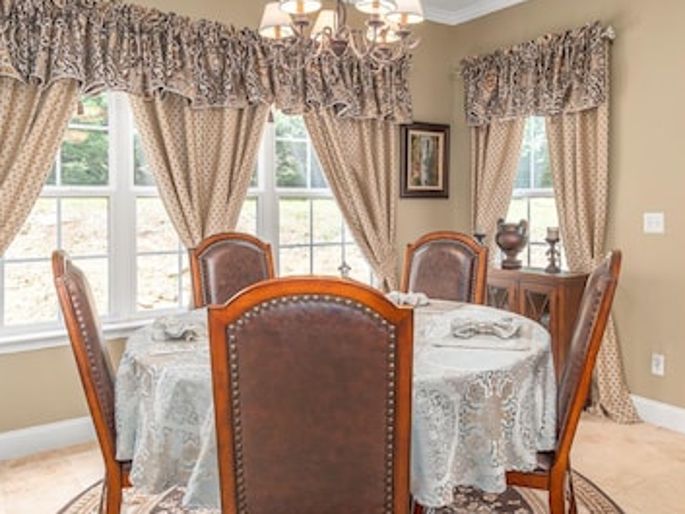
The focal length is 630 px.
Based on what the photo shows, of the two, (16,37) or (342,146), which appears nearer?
(16,37)

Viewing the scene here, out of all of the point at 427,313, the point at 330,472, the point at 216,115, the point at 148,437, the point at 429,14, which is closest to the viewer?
the point at 330,472

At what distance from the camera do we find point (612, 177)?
3.79 m

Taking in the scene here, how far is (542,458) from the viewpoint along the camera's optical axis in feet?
6.96

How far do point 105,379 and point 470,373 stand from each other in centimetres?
122

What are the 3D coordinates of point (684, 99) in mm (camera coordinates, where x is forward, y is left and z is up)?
(3358, -1899, 875)

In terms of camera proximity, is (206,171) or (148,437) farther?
(206,171)

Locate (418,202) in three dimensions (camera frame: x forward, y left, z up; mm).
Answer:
(4728, -579, 420)

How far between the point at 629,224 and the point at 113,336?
122 inches

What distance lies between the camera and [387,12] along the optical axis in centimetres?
242

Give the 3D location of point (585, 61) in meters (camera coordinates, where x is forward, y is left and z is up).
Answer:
(3.74, -1.50, 1.21)

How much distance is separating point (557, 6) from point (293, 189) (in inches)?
84.1

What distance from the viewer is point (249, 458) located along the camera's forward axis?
1.64 meters

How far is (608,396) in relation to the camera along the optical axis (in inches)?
150

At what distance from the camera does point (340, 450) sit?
1.61m

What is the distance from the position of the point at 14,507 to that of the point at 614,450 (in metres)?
2.87

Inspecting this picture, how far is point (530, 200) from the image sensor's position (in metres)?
4.56

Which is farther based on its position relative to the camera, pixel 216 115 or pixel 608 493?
pixel 216 115

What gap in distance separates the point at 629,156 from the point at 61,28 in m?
3.24

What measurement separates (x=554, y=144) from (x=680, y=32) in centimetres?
99

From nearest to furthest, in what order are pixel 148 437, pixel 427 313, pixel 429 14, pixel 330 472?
pixel 330 472, pixel 148 437, pixel 427 313, pixel 429 14

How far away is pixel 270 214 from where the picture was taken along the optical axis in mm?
4145

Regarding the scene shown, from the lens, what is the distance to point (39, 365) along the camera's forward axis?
3437 mm
